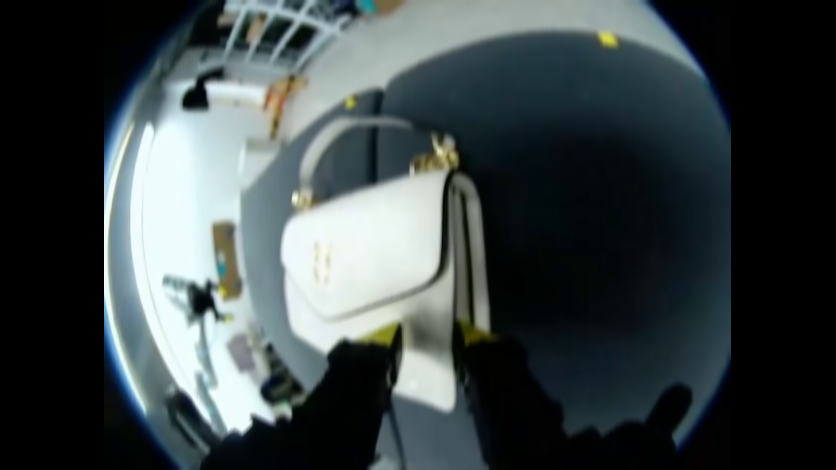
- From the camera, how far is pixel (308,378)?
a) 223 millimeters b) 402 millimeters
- b) 402 millimeters
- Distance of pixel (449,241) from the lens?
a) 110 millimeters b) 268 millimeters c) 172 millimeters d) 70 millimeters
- a) 110 millimeters
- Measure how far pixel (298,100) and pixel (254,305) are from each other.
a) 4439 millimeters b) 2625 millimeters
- b) 2625 millimeters
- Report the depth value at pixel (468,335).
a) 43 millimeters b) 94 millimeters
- b) 94 millimeters
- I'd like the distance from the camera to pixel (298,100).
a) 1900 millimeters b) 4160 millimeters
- a) 1900 millimeters
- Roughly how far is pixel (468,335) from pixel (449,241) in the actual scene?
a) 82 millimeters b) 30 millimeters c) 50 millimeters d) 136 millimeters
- c) 50 millimeters
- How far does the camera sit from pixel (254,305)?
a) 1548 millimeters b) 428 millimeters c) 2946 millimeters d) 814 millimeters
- d) 814 millimeters
